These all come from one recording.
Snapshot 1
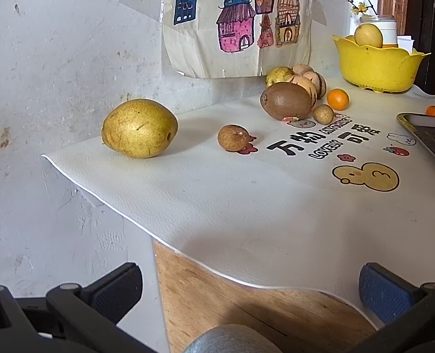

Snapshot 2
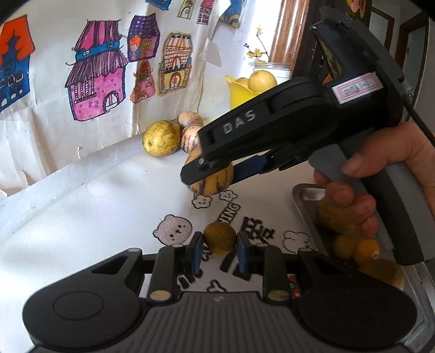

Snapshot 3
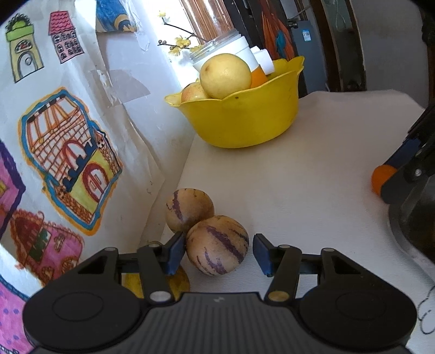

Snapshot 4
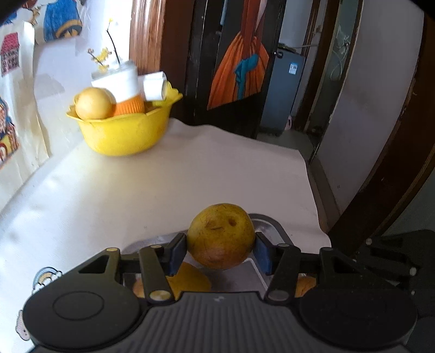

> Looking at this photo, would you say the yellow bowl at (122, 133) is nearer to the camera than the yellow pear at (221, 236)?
nope
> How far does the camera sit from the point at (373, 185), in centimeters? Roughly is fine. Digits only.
70
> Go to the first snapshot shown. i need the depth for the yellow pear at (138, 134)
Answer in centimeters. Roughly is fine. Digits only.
28
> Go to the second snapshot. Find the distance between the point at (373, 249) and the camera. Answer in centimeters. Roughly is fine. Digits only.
16
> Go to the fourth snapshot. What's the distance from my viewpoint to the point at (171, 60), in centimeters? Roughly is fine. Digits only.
41
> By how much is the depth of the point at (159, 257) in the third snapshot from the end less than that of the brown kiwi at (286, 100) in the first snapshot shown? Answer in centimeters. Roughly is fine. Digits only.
32
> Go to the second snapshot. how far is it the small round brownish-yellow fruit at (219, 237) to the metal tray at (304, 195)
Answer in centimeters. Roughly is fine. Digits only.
17
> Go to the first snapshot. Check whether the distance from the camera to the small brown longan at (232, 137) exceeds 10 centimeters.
yep
